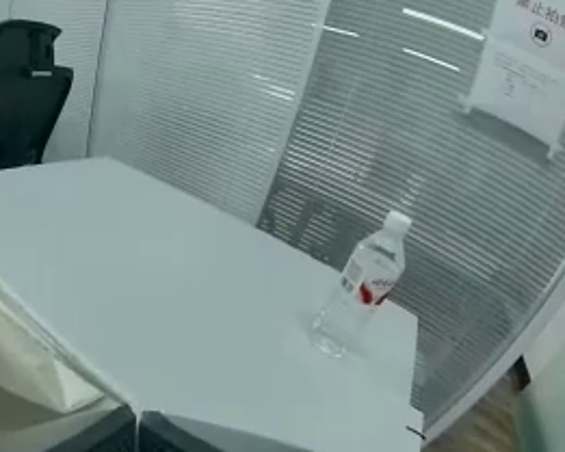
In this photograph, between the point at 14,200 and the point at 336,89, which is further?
the point at 336,89

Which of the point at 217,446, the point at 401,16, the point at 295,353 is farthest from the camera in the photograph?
the point at 401,16

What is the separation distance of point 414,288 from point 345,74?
0.77 metres

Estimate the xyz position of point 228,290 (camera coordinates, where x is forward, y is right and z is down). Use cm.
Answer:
(53.7, -8.5, 10.7)

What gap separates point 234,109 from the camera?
1.31 metres

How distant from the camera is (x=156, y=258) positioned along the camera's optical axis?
1.758ft

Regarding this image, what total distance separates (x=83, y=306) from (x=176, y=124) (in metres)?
1.21

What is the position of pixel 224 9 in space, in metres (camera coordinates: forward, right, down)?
(1.220, -0.172, -0.872)

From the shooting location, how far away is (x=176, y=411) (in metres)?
0.30

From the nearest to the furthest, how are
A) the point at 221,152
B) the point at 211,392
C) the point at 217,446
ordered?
the point at 217,446, the point at 211,392, the point at 221,152

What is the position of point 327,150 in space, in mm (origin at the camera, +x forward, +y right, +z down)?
(1241, 167, -269)

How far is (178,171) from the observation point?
146.1cm

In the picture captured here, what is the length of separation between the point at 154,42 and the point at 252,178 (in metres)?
0.78

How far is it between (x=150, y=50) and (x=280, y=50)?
2.041 ft

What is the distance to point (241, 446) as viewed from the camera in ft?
0.26

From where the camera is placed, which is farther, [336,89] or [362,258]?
[336,89]

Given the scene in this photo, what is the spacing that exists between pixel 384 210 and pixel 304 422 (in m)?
0.96

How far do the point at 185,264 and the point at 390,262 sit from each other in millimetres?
323

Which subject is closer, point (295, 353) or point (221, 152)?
point (295, 353)

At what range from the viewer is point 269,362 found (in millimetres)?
430

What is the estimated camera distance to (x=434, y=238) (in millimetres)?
1186

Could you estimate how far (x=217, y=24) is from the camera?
1.24m

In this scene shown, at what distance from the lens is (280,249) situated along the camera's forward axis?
77.8 centimetres
